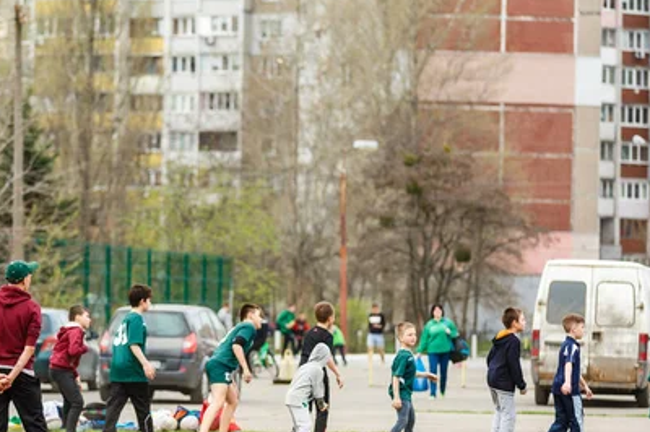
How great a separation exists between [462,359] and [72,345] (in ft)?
51.9

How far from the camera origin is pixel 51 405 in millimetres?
24964

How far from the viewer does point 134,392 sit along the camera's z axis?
22277 millimetres

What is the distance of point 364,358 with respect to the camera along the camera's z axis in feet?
234

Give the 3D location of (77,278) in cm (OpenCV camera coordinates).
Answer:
(-666, 168, 5853)

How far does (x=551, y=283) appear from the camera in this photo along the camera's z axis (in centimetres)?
3498

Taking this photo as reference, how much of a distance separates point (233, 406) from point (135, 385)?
3.39 feet

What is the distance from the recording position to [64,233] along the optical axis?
74.5 meters

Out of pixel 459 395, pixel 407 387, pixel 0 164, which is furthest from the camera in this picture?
pixel 0 164

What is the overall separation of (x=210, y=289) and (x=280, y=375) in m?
23.7

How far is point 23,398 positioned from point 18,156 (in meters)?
26.9

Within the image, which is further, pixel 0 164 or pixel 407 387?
pixel 0 164

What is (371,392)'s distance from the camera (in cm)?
4187

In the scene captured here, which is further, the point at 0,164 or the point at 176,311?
the point at 0,164

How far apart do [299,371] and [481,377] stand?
101 feet

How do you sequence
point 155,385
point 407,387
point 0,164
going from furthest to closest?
point 0,164 → point 155,385 → point 407,387

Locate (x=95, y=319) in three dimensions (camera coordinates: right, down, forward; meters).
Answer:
(-6.13, 2.75, 58.10)

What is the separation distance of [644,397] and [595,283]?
2.09 metres

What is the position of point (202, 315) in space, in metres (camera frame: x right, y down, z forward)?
(-1.95, 1.59, 34.67)

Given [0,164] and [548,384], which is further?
[0,164]

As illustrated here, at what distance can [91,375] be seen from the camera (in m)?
39.8

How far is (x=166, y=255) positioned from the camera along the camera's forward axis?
2562 inches

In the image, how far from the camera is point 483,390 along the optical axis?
4352 centimetres
